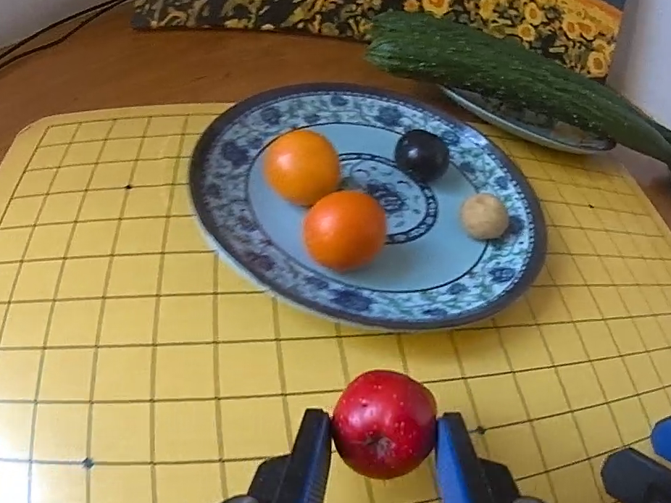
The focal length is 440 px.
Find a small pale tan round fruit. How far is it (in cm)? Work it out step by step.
Pixel: (483, 214)
Edges: (473, 195), (494, 238)
Span in the image = sqrt((494 - 473)^2 + (238 - 195)^2) = 48 px
Physical span ≈ 2.3 cm
Depth = focal length * physical span / span in the image = 440 * 2.3 / 48 = 21.1 cm
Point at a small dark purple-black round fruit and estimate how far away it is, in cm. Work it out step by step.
Pixel: (423, 156)
Edges: (398, 140), (446, 169)
Span in the image = sqrt((446 - 398)^2 + (169 - 140)^2) = 56 px
Physical span ≈ 2.9 cm
Depth = focal length * physical span / span in the image = 440 * 2.9 / 56 = 22.8 cm
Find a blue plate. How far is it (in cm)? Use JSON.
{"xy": [431, 277], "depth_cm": 19.1}
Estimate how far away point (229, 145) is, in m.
0.201
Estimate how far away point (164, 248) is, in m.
0.173
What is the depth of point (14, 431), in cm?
11.3
